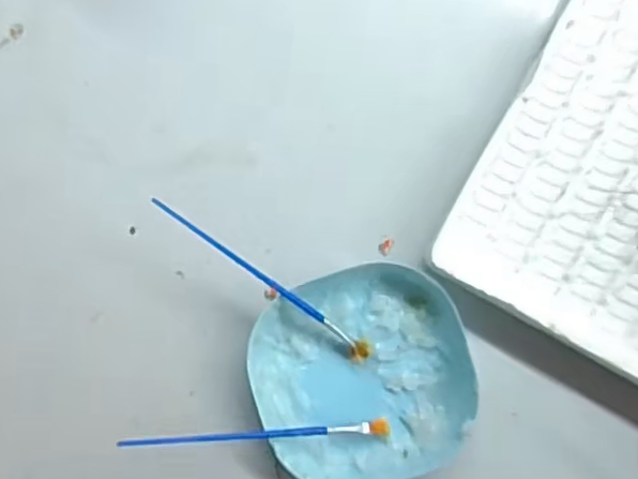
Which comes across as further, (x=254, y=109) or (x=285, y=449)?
(x=254, y=109)

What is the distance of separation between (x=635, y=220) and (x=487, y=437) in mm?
162

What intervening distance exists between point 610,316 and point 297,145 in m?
0.225

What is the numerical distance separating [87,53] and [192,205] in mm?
124

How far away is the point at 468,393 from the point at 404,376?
4.1 cm

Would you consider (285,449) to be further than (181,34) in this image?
No

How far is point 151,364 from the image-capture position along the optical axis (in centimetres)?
42.5

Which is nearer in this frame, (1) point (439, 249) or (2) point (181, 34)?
(1) point (439, 249)

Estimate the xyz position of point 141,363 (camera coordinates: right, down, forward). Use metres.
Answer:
(-0.118, 0.084, 0.426)

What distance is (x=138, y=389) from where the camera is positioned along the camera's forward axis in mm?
424

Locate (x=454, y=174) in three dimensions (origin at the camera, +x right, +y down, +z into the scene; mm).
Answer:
(87, -41, 436)

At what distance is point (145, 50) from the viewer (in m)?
0.446

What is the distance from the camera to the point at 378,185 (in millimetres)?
442

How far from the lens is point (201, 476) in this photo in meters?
0.419

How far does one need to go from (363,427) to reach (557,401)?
4.84 inches

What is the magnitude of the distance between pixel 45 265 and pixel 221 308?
12.2 cm

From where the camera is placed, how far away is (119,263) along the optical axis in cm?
42.9

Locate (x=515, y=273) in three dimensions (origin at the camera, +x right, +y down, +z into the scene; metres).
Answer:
(0.118, 0.022, 0.404)

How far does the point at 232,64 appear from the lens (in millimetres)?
452

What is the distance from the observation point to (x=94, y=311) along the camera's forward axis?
42.9 centimetres

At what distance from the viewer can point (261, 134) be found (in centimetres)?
44.7
